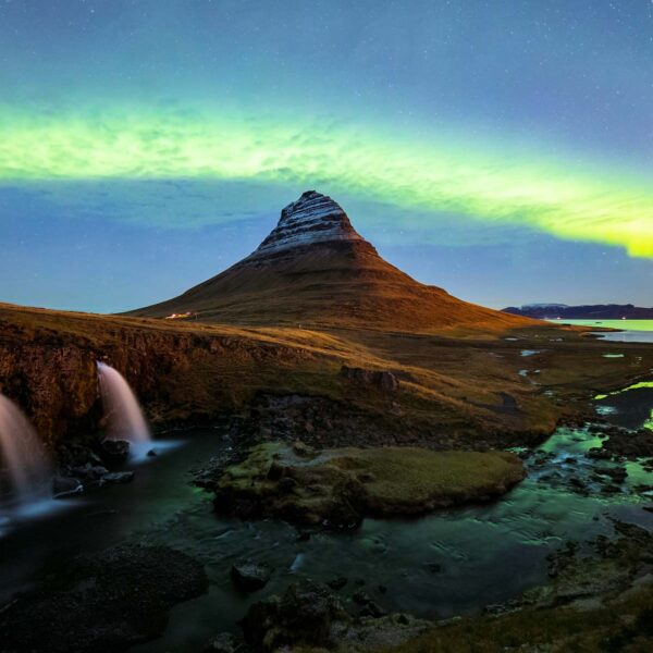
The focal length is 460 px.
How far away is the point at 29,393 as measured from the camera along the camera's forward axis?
35000mm

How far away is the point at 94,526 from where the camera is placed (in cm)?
2494

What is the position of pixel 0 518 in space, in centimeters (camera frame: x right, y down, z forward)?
(-1829, 1078, 2602)

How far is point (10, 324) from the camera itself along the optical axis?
39469 millimetres

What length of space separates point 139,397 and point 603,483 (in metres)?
40.0

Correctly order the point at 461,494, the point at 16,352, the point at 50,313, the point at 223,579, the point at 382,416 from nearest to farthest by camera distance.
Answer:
the point at 223,579 < the point at 461,494 < the point at 16,352 < the point at 382,416 < the point at 50,313

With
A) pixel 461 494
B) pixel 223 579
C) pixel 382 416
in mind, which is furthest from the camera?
pixel 382 416

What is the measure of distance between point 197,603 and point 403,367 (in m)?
53.5

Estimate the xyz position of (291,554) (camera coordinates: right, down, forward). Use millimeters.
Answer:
(-1661, 10710, 21781)

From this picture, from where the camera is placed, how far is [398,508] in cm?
2650

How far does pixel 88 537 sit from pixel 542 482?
28.0m

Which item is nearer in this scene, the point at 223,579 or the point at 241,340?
the point at 223,579

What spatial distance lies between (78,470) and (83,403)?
7.51 meters

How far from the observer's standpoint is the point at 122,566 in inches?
812

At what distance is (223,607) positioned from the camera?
17922mm

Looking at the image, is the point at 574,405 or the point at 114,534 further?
the point at 574,405

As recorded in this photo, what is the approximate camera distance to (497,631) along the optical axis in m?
13.9

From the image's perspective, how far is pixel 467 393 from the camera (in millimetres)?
55156

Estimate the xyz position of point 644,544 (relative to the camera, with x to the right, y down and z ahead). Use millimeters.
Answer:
(14953, 10250, 21781)

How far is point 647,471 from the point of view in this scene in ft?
110

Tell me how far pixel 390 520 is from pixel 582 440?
86.7ft

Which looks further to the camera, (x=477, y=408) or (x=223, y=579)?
(x=477, y=408)

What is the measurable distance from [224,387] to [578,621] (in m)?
41.5
